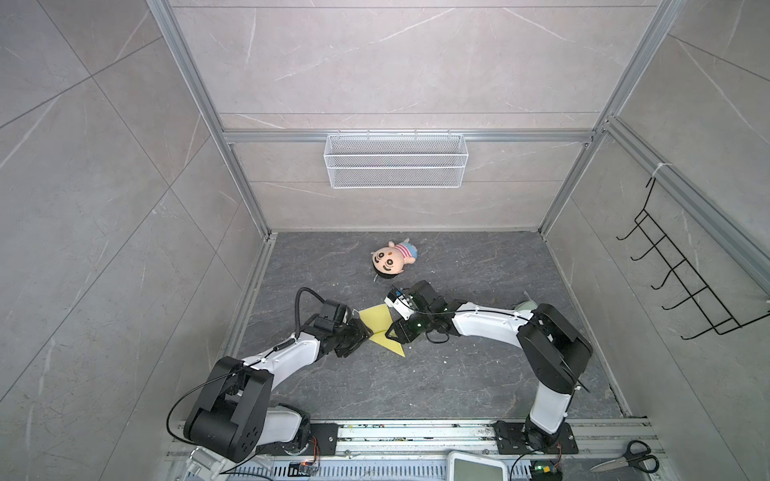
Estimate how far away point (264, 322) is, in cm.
97.1
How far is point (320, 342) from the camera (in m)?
0.64
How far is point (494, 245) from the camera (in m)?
1.19
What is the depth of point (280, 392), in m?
0.82
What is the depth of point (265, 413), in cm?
46.1
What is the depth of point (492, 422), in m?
0.78
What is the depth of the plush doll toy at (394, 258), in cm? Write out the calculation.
Endpoints: (373, 269), (416, 246)
Physical span ≈ 18.3 cm
Span in the image = √((416 − 373)² + (269 − 246)²) = 49 px
Focal length ≈ 290 px
Depth = focal length × physical span / span in the image = 290 × 18.3 / 49 = 108.3 cm
